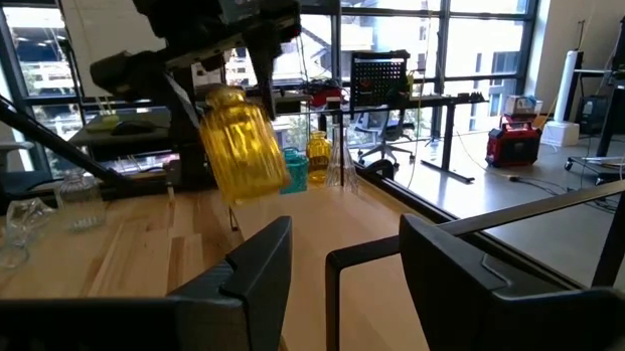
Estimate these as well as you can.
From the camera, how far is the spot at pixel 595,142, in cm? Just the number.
371.1
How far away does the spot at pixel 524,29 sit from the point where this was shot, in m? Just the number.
4.174
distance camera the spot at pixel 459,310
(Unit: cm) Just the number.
6.9
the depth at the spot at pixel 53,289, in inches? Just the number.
15.8
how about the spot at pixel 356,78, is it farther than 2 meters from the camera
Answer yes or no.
yes
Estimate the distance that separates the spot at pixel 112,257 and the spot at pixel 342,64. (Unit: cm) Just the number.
336.1
